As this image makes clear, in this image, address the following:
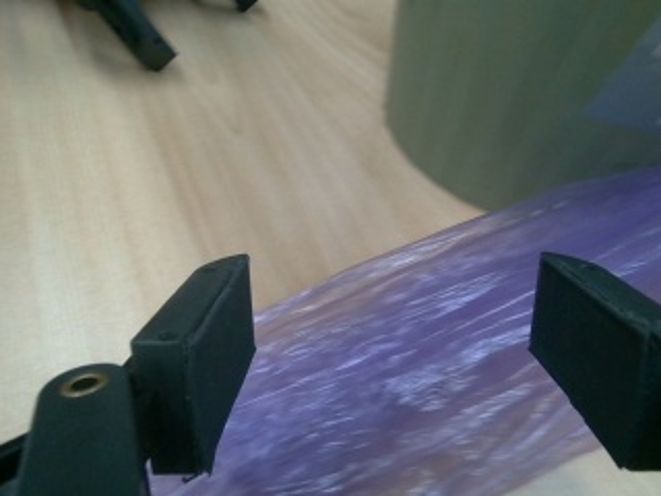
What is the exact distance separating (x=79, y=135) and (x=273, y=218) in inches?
4.42

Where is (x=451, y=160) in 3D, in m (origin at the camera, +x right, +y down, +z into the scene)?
(0.060, -0.044, 0.220)

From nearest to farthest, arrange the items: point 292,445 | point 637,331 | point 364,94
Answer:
point 637,331, point 292,445, point 364,94

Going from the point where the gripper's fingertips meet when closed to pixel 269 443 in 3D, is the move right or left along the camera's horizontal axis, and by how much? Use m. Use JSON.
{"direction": "left", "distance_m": 0.034}

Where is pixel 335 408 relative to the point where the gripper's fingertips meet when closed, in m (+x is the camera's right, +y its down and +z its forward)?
(-0.012, 0.051, 0.049)

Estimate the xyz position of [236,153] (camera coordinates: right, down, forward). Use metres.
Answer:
(-0.048, -0.049, 0.236)

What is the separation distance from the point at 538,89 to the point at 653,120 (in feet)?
0.158

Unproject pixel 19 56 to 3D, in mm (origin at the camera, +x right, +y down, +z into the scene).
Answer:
(-181, -111, 269)

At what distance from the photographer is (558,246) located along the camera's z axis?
8.24 inches

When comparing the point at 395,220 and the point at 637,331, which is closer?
the point at 637,331

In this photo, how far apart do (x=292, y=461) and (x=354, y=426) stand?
25 millimetres

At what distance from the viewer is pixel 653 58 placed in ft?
0.488

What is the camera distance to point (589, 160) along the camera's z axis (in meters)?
0.190

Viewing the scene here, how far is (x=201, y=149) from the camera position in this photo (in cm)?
23.5

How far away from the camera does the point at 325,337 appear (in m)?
0.175

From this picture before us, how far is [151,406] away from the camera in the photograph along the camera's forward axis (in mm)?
66

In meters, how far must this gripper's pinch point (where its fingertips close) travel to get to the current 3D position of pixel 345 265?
0.088

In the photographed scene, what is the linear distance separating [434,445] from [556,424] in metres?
0.047

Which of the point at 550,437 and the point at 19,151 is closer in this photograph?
the point at 550,437

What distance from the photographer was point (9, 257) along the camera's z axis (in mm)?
187

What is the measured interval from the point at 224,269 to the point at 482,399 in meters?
0.120

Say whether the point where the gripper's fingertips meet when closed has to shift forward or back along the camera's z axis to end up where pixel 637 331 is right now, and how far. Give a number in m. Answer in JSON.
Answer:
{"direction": "back", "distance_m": 0.046}

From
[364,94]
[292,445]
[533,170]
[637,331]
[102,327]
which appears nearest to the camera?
[637,331]

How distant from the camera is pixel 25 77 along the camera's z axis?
258mm

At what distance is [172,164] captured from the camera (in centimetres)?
22.7

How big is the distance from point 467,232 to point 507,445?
0.097 m

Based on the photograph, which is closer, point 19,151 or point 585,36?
point 585,36
